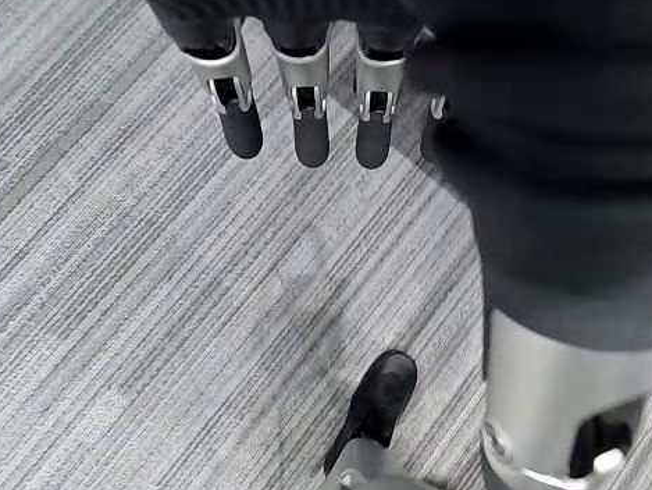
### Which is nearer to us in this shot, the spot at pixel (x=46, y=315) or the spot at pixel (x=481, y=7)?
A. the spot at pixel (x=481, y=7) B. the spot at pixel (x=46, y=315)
A. the spot at pixel (x=481, y=7)

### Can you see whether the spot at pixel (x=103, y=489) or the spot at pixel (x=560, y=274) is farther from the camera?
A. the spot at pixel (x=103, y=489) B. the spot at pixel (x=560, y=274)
A. the spot at pixel (x=103, y=489)

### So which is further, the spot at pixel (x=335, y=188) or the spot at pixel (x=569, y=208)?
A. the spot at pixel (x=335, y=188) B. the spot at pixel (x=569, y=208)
A. the spot at pixel (x=335, y=188)

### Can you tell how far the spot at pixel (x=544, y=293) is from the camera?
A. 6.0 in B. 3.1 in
B. 3.1 in

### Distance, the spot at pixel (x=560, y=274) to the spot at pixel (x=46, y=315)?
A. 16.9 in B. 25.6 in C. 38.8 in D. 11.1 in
B. 25.6 in

